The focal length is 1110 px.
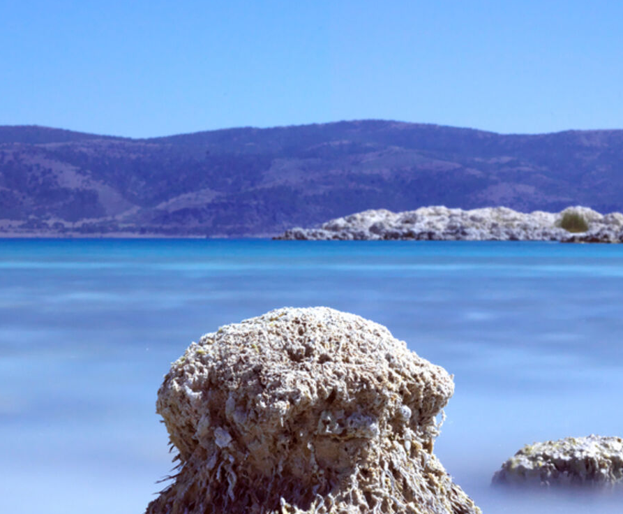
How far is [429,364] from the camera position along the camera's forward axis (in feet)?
13.7

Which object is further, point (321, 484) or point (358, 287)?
point (358, 287)

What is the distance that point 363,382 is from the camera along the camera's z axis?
3869 mm

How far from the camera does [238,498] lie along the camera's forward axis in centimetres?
391

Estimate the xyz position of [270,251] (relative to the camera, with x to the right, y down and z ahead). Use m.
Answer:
(-2.50, -0.29, 67.68)

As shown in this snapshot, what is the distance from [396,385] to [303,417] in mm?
360

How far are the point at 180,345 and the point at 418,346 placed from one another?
10.2 ft

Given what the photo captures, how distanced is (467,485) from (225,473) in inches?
88.6

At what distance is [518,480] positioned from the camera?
5.67 m

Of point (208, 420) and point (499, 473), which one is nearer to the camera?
point (208, 420)

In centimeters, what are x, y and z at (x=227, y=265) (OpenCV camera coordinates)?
(-338, 37, 4489)

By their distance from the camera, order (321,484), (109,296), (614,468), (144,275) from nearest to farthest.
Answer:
(321,484)
(614,468)
(109,296)
(144,275)

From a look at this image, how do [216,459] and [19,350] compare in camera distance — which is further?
[19,350]

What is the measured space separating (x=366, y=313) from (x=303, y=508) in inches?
681

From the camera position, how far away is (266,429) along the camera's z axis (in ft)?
12.6

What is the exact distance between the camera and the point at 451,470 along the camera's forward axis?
6289 mm

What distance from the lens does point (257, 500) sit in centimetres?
389

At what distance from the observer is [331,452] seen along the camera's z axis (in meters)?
3.91

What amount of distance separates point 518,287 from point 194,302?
31.2ft

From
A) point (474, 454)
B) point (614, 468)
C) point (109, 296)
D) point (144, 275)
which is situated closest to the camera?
point (614, 468)

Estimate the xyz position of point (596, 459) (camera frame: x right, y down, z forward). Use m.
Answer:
(1.50, 1.06, 5.70)

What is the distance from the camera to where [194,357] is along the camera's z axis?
162 inches

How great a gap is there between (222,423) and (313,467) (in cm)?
37
